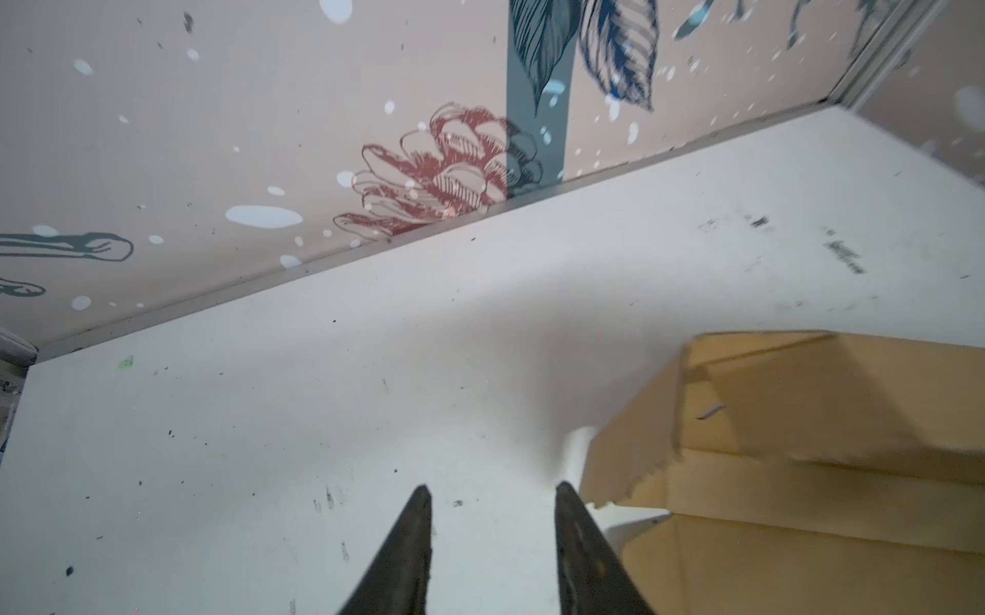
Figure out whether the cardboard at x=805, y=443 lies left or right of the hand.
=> I'd say right.
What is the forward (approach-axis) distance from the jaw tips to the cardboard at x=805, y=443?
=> Approx. 2.5 centimetres.
